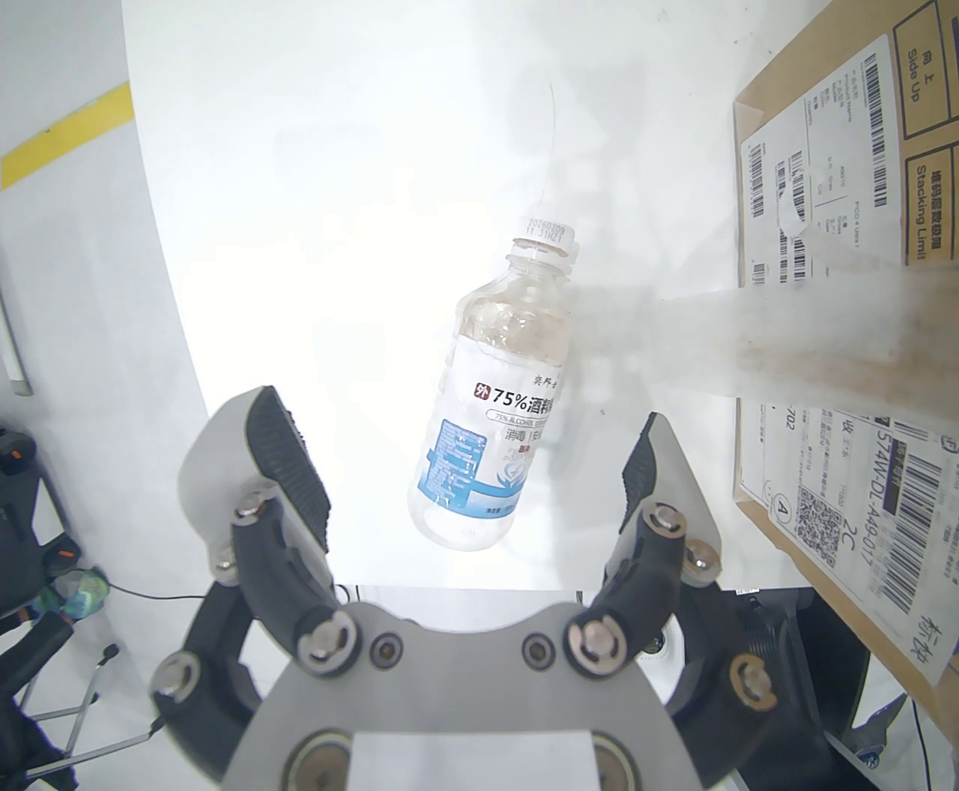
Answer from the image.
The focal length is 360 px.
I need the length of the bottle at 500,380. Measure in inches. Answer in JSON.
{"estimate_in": 6.8}

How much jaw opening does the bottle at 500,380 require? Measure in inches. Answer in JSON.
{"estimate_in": 2.2}

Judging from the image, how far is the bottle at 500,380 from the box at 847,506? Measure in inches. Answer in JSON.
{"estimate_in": 5.7}

